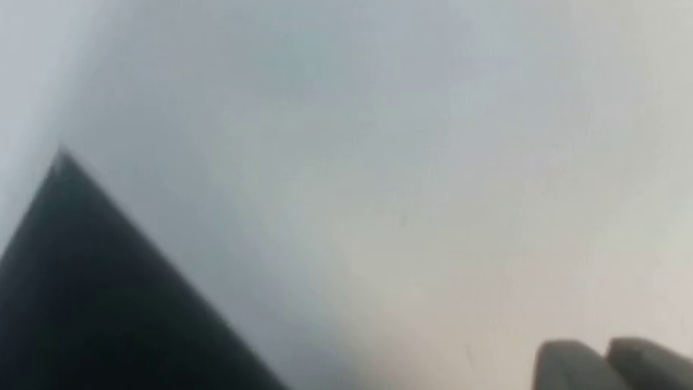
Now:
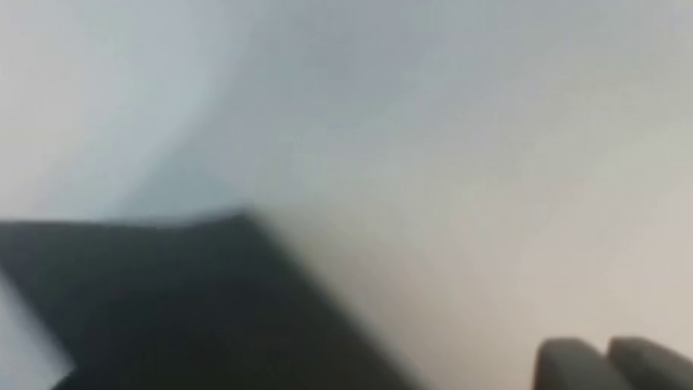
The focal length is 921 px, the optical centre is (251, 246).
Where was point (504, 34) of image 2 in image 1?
[219, 214]
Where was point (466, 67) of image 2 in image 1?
[192, 241]
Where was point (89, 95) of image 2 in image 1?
out of view
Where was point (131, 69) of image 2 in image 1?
out of view
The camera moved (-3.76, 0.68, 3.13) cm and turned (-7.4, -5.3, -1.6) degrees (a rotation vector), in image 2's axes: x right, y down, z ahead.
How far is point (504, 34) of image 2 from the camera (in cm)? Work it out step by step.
Match in image 1: (219, 214)
Lens distortion: small
With the camera's turn undone = (219, 214) rotated by (7.4, 5.3, 1.6) degrees = (307, 94)
Shift in x = 307 − 504 = -197 px
Pixels from centre = 307 − 251 = 56 px
Depth = (focal length × move right − pixels from centre × move ahead) ÷ shift = (921 × (-3.76) − 56 × 3.13) ÷ (-197) = (-3462.96 − 175.28) ÷ (-197) = -3638.24 ÷ (-197) = 18.5 cm
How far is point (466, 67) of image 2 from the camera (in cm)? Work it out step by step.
Match in image 1: (192, 241)
Lens distortion: small
With the camera's turn undone = (192, 241) rotated by (7.4, 5.3, 1.6) degrees = (279, 121)
Shift in x = 279 − 466 = -187 px
Pixels from centre = 279 − 251 = 28 px
Depth = (focal length × move right − pixels from centre × move ahead) ÷ shift = (921 × (-3.76) − 28 × 3.13) ÷ (-187) = (-3462.96 − 87.64) ÷ (-187) = -3550.6 ÷ (-187) = 19.0 cm
